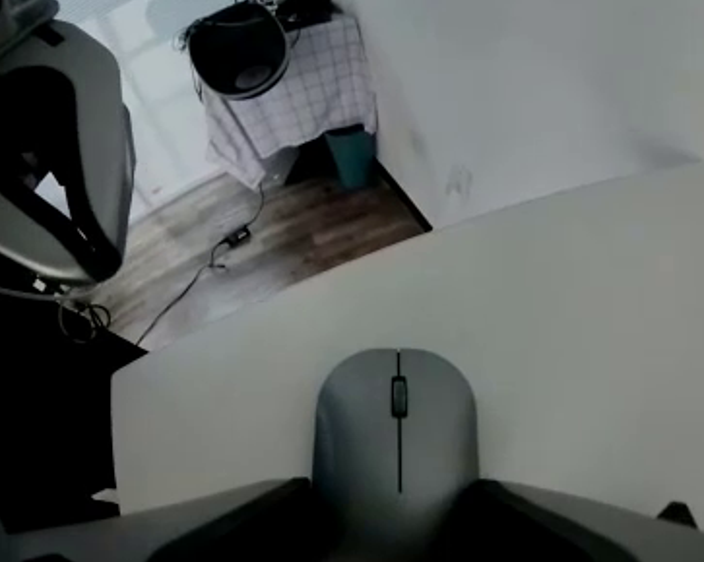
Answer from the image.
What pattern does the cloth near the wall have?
It has a checked pattern of dark lines on a pale background.
I'd like to know which is nearer the camera: the surface at <512, 181> or the surface at <567, 280>.
The surface at <567, 280>, by the look of it.
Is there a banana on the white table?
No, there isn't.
How much distance separates the camera from the surface at <658, 243>? I need it in cm.
Roughly 14.1 cm.
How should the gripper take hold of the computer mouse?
Grip it gently by its two sides, keeping pressure off the scroll wheel and buttons.
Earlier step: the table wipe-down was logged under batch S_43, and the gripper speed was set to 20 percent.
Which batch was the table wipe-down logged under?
Batch S_43
Checking: how far is the grey mouse seen at <398, 473> from my camera right now? I need it in cm.
7.7 cm, roughly.
